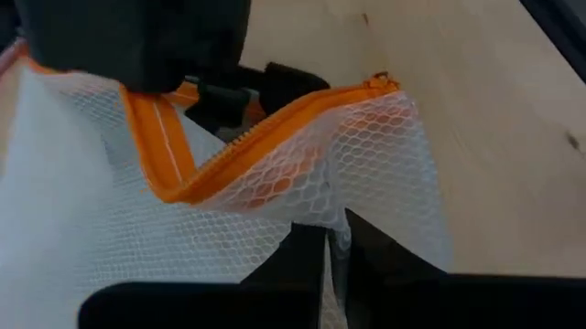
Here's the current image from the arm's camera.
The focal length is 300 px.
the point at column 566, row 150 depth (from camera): 17 cm
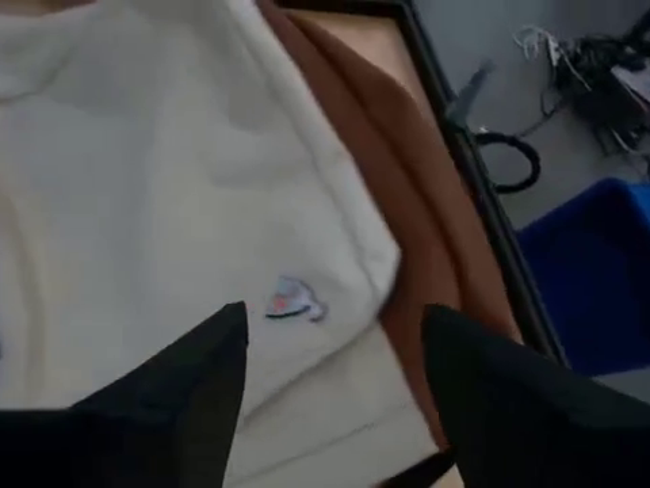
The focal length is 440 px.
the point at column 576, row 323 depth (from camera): 131 cm
